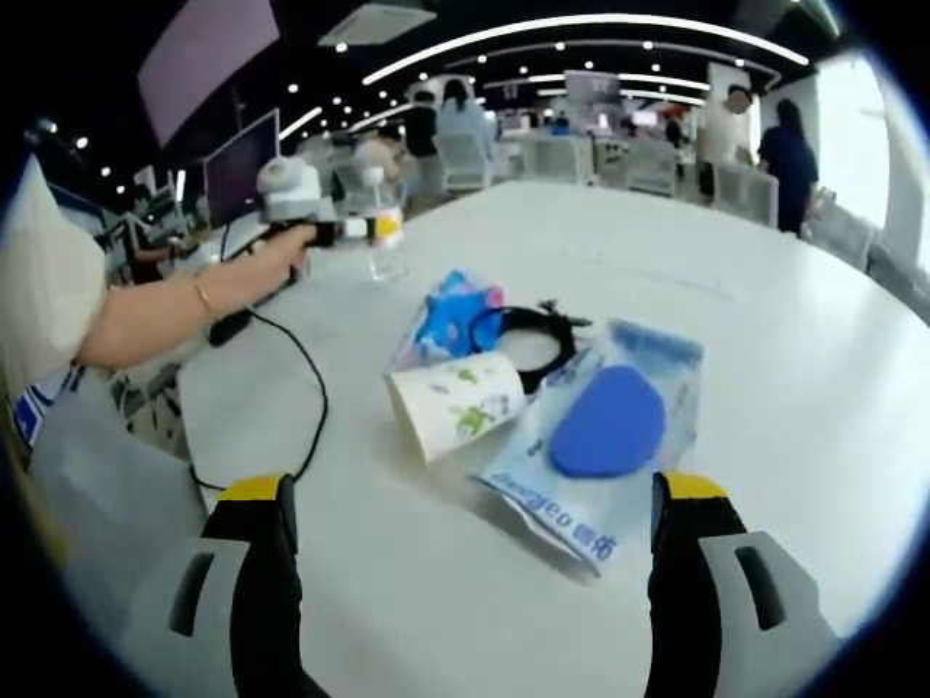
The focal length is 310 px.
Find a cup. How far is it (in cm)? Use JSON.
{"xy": [446, 403], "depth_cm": 18.3}
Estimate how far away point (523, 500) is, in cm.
15.7
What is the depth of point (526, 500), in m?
0.158
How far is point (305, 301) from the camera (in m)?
0.471
